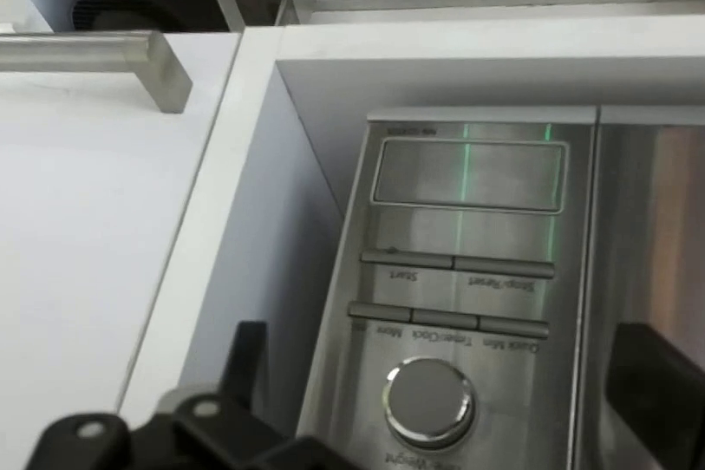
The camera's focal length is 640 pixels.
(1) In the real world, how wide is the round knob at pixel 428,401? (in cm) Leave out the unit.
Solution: 3
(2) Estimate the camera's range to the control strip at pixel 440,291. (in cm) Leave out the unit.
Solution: 23
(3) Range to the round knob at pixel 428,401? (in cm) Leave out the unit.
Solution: 20
